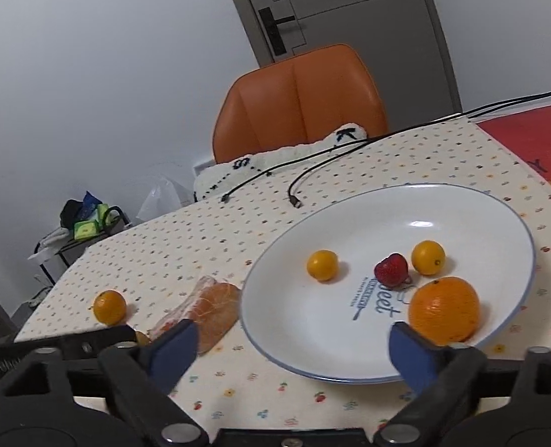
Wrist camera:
nearest pick (pixel [80, 33], pixel [455, 282]): pixel [455, 282]
nearest pick (pixel [228, 109], pixel [296, 355]): pixel [296, 355]
pixel [84, 91] observed depth: 1.71 m
pixel [168, 96] depth estimate: 1.72 m
viewer distance to pixel [395, 67]: 1.59 m
line length pixel [84, 91] to pixel [168, 96]: 0.49 m
